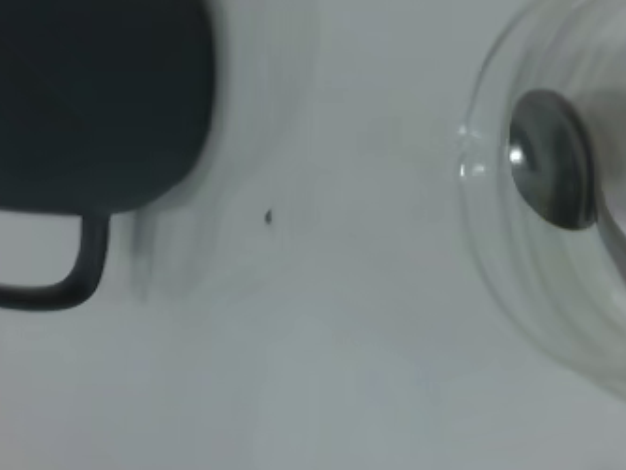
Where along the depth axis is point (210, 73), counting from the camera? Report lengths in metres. 0.350 metres.
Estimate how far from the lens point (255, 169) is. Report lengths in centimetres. 33.4 centimetres.
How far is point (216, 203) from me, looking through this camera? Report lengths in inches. 13.9 inches.
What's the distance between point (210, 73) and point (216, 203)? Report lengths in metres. 0.040 metres.
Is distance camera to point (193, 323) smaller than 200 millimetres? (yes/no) No.
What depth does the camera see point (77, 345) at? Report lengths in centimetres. 44.4 centimetres.
